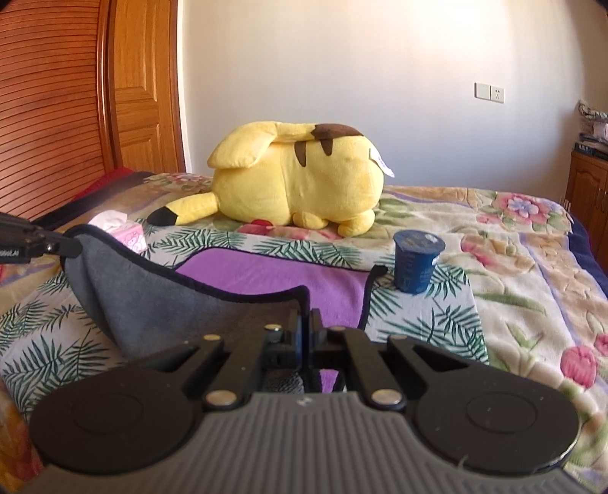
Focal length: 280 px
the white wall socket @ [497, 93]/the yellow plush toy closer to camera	yellow plush toy
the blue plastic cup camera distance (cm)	31.1
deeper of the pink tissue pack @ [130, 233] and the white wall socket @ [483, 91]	white wall socket
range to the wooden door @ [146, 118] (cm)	139.0
